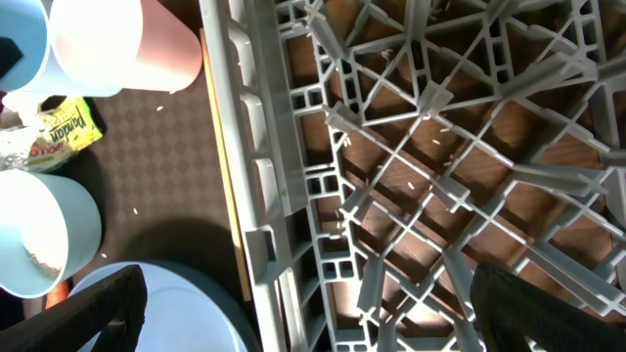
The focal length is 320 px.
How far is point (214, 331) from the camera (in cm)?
29.4
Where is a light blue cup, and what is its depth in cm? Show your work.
Location: (49, 223)
Edges: (50, 175), (50, 288)
Span in pixels = 288 - 175 = 113 px
Actual span ≈ 11.0 cm
Distance = focal length * actual span / span in pixels = 320 * 11.0 / 113 = 31.2 cm
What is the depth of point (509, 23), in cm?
20.4
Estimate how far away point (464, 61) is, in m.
0.204
